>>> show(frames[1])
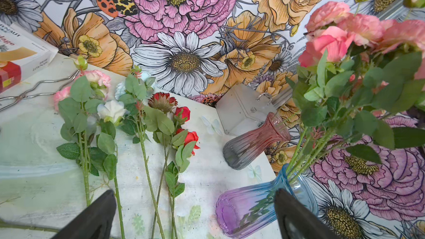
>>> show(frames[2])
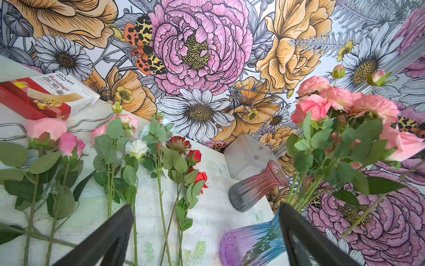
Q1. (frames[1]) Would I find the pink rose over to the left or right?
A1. right

